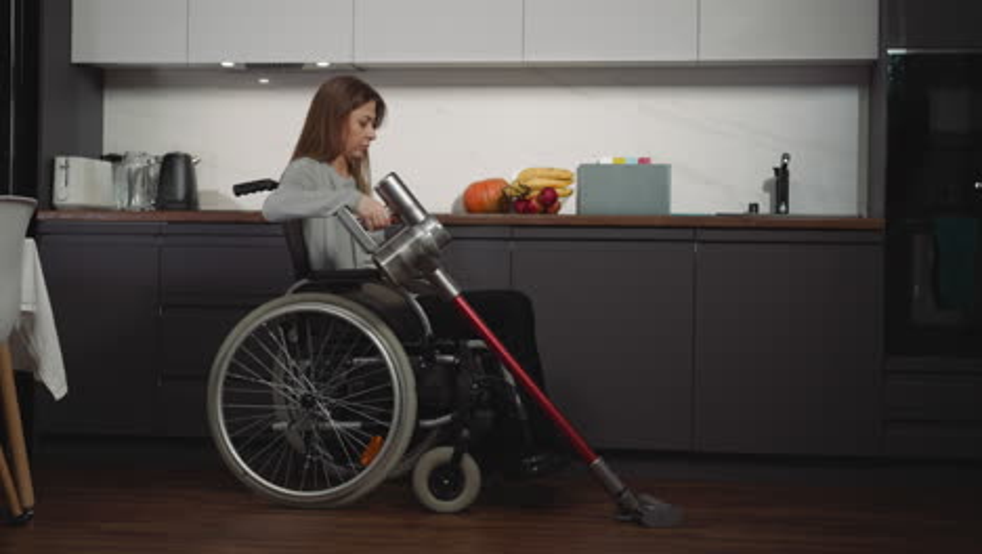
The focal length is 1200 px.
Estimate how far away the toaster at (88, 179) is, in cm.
388.1
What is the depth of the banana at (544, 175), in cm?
388.9
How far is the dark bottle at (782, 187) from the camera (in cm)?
390.7
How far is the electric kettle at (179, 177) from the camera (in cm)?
403.9
